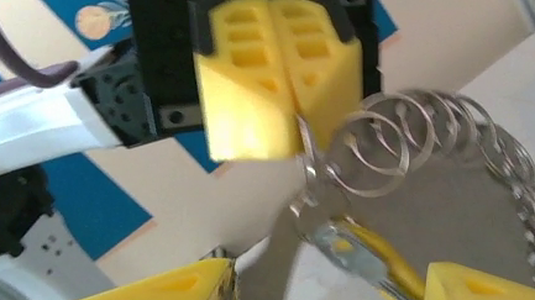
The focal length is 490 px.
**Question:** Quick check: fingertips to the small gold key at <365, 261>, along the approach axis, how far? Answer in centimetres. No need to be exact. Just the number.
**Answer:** 4

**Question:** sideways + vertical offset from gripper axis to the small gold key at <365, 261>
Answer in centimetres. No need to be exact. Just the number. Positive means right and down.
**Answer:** 1, 3

